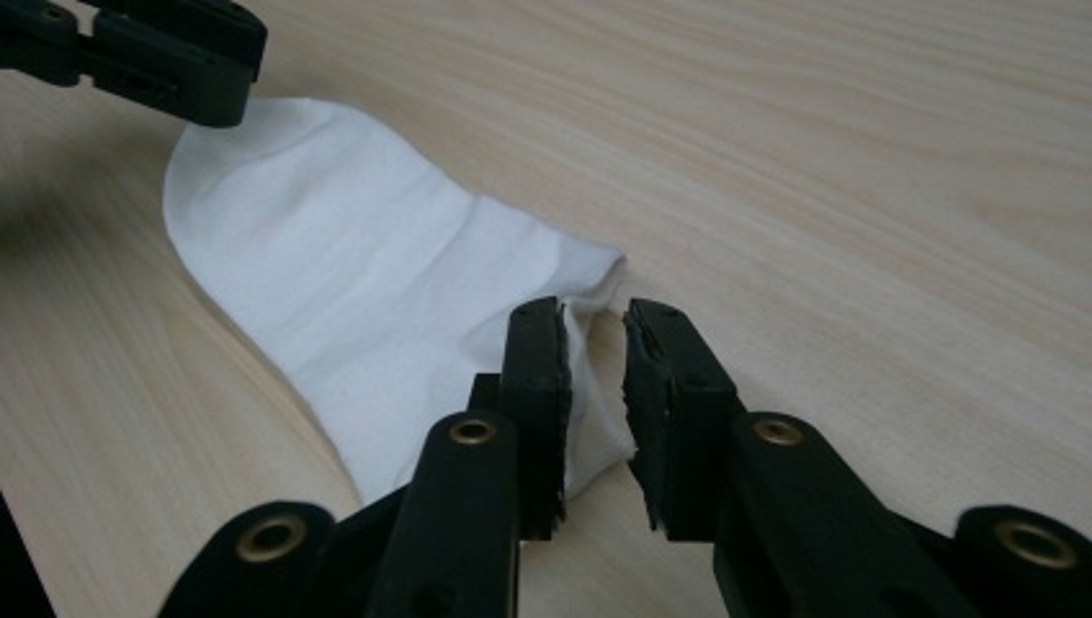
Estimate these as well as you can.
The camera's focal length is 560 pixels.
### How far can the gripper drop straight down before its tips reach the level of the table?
40 millimetres

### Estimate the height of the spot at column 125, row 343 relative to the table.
0 millimetres

